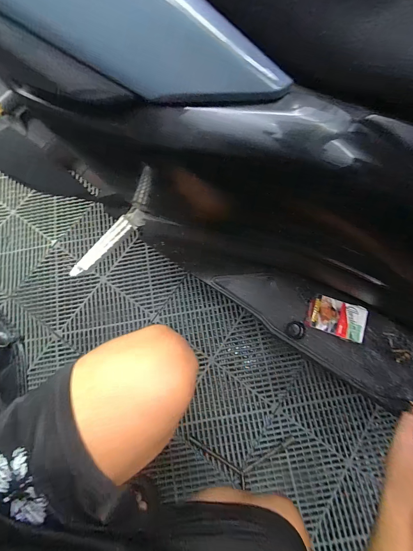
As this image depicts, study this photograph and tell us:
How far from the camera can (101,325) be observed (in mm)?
792

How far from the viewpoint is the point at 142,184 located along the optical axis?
35.6 cm

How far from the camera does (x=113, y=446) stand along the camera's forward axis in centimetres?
26.8

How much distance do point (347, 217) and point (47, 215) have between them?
2.914ft

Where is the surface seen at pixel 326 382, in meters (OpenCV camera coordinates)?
(0.306, 0.274, 0.719)

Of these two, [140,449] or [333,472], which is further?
[333,472]

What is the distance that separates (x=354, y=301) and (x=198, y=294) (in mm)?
429

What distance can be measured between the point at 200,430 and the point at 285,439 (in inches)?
8.24

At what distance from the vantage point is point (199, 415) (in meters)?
0.719

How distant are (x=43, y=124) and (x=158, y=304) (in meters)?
0.501

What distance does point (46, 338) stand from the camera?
780 millimetres

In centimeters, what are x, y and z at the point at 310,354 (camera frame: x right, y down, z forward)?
(17.7, 13.4, 47.6)

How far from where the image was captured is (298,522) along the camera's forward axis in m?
0.388

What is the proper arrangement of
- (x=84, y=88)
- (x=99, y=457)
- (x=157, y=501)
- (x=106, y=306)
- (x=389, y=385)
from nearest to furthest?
(x=84, y=88) → (x=99, y=457) → (x=389, y=385) → (x=157, y=501) → (x=106, y=306)

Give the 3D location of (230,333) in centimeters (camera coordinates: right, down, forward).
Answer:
(6.7, 16.0, 77.0)

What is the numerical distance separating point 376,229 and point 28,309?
0.927 m

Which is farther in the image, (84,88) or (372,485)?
(372,485)

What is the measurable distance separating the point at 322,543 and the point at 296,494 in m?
0.100

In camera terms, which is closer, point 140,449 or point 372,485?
point 140,449

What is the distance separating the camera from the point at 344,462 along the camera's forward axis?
0.681 m

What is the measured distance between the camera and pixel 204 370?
75.0 cm

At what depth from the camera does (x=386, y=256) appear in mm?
536

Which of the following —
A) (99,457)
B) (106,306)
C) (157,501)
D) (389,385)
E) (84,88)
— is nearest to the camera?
(84,88)
